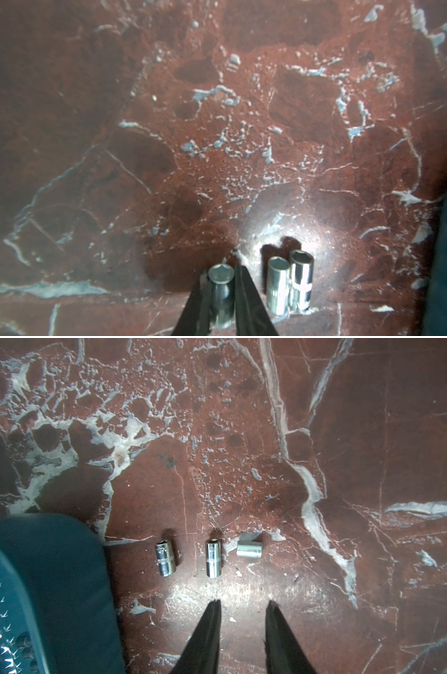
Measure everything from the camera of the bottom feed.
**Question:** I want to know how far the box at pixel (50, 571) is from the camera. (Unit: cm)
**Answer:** It's 12 cm away.

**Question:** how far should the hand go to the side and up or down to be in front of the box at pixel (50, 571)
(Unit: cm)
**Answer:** The move is 12 cm to the left and 0 cm up.

